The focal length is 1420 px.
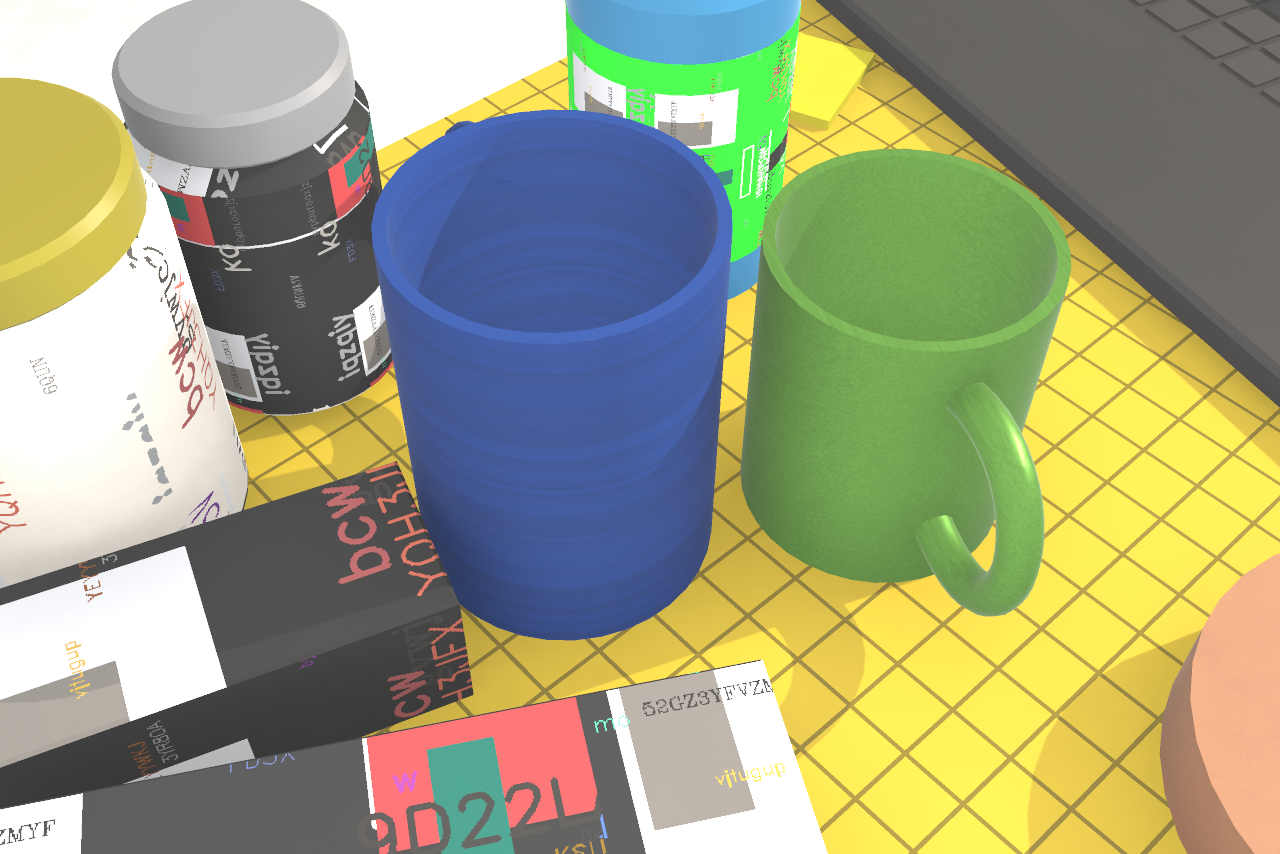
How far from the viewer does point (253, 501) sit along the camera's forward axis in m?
0.376

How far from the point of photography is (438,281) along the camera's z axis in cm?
33.5

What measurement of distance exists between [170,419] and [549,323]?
9.8 centimetres

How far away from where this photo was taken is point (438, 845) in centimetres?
26.5

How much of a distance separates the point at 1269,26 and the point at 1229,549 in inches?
9.20

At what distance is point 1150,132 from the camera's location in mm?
466

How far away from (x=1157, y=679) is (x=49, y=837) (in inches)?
9.71

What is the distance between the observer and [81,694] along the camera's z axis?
0.292 metres

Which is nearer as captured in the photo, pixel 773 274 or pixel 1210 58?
pixel 773 274

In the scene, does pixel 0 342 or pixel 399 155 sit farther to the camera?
pixel 399 155

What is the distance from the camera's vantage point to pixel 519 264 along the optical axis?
1.147 feet

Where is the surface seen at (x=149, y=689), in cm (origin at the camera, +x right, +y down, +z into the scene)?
(-10.1, 5.4, 29.3)

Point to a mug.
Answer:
(565,422)

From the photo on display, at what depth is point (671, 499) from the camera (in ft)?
1.059

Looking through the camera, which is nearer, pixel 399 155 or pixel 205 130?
pixel 205 130

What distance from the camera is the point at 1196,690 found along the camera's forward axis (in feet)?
1.022

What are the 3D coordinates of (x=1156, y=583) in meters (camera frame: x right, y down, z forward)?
(0.131, 0.040, 0.360)

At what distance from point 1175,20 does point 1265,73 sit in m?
0.040
